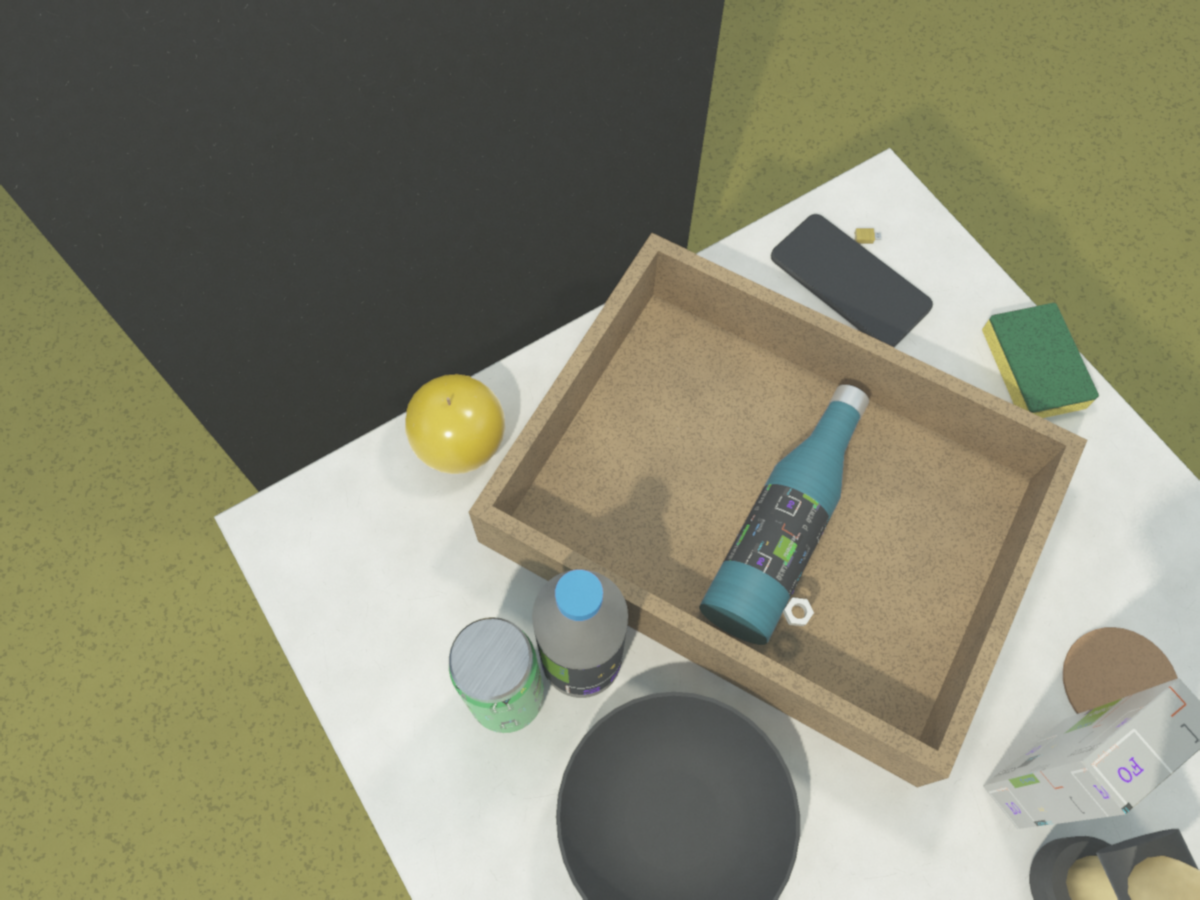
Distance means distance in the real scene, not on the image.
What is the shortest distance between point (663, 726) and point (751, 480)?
22.7 centimetres

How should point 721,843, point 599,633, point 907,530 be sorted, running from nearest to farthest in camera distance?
point 599,633 → point 721,843 → point 907,530

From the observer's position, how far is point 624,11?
1092 millimetres

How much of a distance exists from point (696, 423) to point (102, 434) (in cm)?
134.6

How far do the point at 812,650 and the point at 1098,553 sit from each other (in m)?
0.26

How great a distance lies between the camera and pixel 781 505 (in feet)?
2.65

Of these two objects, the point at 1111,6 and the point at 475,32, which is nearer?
the point at 475,32

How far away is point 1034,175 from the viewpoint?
6.790ft

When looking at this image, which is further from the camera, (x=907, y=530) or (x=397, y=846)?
(x=907, y=530)

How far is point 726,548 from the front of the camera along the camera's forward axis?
85.5 centimetres

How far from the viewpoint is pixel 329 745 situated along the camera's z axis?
1614 mm

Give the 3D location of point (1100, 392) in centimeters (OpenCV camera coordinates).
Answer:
(45.3, -5.2, 92.0)

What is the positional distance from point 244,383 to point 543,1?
22.81 inches

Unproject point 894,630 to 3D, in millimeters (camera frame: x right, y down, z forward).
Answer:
(240, 147, 829)

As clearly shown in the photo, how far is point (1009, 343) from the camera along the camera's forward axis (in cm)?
91.0

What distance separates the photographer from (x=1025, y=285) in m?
1.97

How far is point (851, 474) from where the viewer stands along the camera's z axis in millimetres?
883
